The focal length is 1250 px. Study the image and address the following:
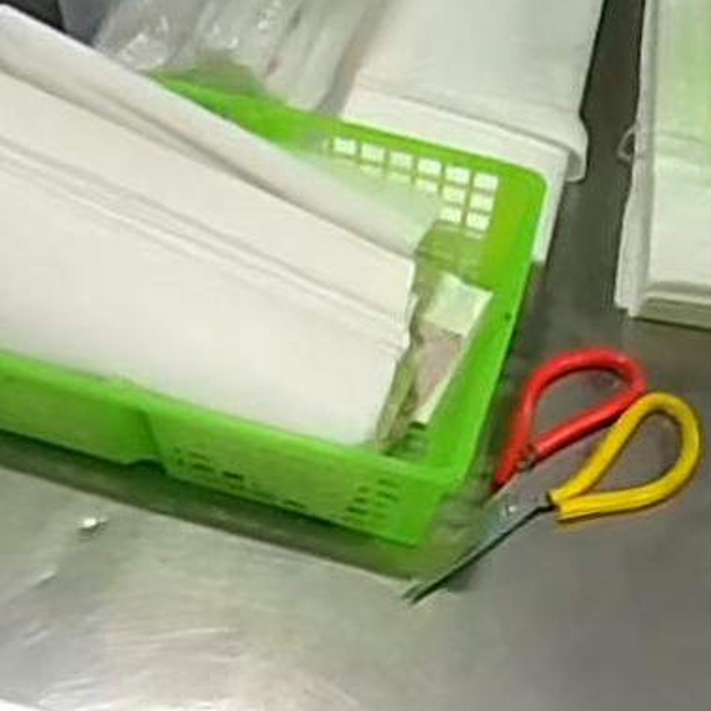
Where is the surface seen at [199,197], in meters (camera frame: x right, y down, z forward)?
(-0.085, -0.086, 0.686)

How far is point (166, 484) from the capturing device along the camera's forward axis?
0.694 metres

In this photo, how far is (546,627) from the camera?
2.148 ft

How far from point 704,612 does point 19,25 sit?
498 millimetres

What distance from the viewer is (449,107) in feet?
2.682

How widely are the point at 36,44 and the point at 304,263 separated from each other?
0.195 m

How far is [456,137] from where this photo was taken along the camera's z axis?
0.808m

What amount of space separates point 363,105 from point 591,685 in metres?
0.401

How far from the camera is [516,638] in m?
0.650

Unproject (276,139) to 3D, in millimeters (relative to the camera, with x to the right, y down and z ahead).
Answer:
(-45, -124, 718)

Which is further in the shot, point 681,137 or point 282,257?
point 681,137

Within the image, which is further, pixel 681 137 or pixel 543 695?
pixel 681 137

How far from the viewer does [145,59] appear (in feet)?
2.454

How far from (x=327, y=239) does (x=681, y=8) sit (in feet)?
1.155

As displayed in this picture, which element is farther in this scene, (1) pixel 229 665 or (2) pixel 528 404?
(2) pixel 528 404

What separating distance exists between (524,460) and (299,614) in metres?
0.156

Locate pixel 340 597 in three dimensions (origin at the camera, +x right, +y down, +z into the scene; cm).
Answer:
(-0.8, 12.9, 65.8)

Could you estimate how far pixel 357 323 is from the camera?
2.166 feet

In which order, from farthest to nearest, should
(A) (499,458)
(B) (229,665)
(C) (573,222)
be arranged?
(C) (573,222), (A) (499,458), (B) (229,665)

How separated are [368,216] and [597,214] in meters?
0.181

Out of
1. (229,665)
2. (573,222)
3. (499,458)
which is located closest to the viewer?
(229,665)

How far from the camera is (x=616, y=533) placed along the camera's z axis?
0.688 meters

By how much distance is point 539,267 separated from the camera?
77.6cm
